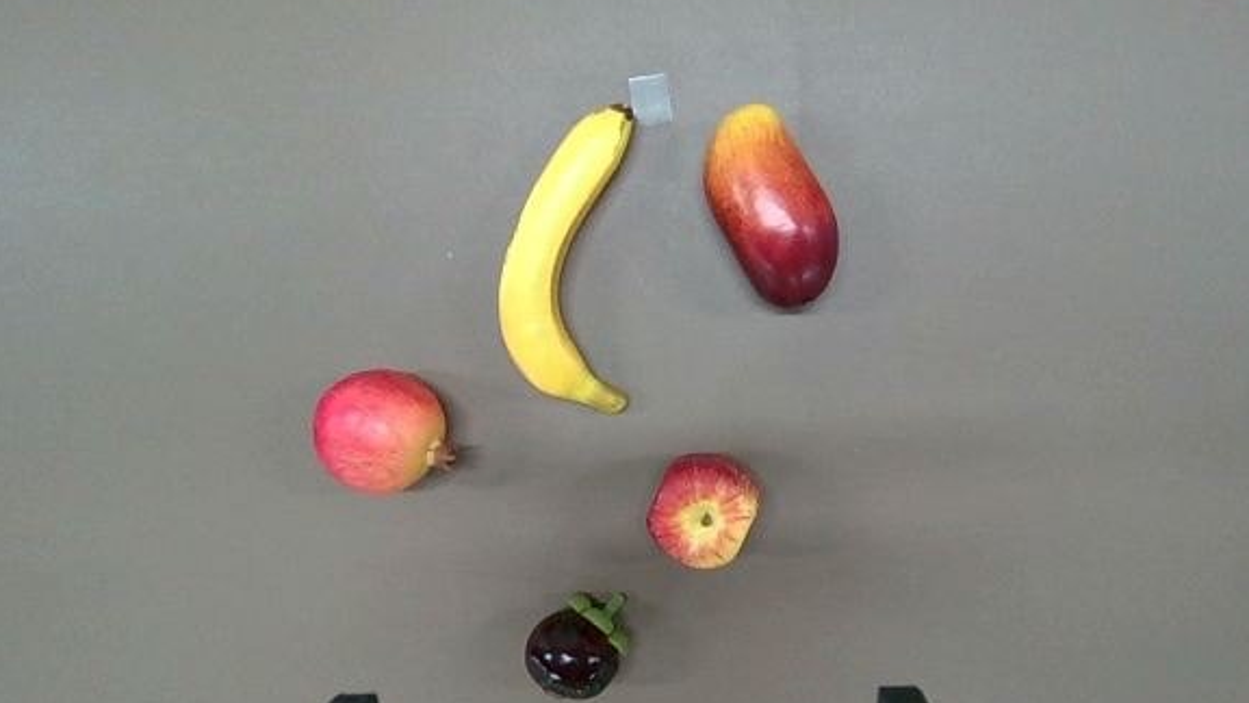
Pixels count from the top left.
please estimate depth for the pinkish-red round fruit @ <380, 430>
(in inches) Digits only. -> 19.6
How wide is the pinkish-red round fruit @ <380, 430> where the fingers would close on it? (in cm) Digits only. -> 7.9
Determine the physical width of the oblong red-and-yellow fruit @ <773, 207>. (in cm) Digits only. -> 6.4
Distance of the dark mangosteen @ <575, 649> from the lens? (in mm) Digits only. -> 533
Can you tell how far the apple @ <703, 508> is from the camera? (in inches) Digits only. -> 19.8
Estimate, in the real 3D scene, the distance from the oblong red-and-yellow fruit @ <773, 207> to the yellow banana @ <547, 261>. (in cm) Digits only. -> 14.0
